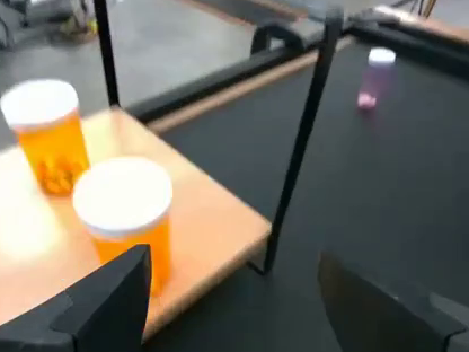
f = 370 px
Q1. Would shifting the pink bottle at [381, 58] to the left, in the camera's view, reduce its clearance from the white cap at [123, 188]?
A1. yes

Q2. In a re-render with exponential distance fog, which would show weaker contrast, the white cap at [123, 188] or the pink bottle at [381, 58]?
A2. the pink bottle

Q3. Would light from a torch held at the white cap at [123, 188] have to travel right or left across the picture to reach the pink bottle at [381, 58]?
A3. right

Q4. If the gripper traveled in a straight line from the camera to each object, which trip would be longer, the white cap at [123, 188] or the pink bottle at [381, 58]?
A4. the pink bottle

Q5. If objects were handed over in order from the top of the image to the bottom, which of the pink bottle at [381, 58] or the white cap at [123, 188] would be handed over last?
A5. the white cap

